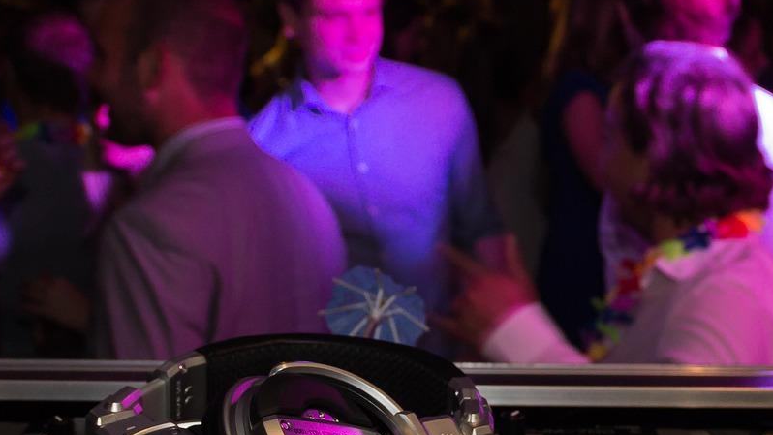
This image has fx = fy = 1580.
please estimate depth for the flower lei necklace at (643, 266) 82.8 in
